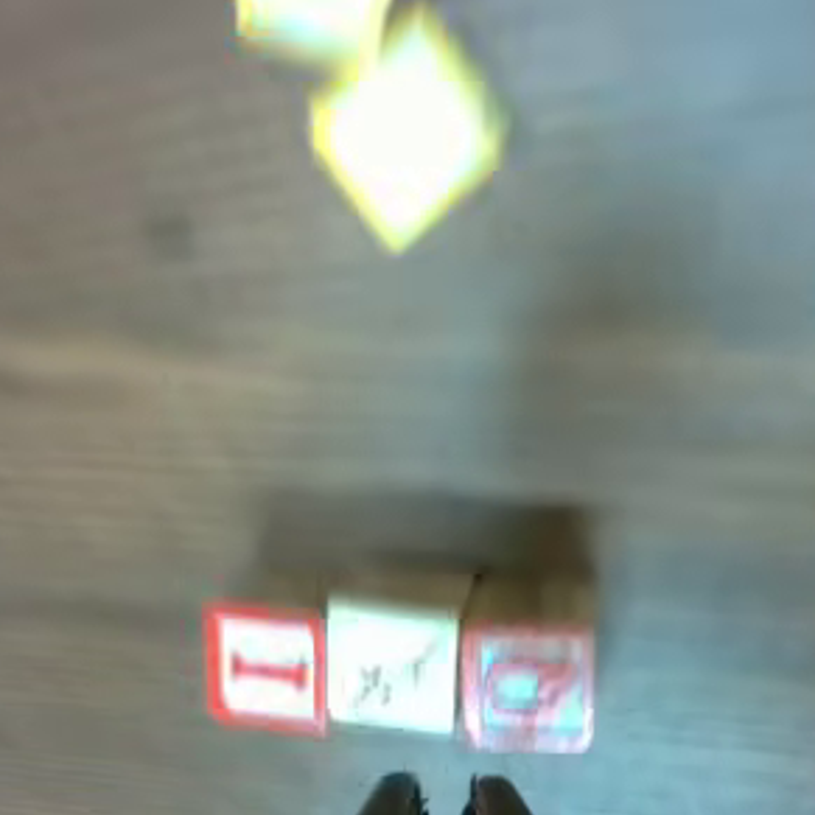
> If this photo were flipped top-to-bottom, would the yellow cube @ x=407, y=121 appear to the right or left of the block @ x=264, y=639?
Right
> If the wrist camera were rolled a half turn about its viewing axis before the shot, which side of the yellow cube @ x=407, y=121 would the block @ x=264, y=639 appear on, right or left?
Right
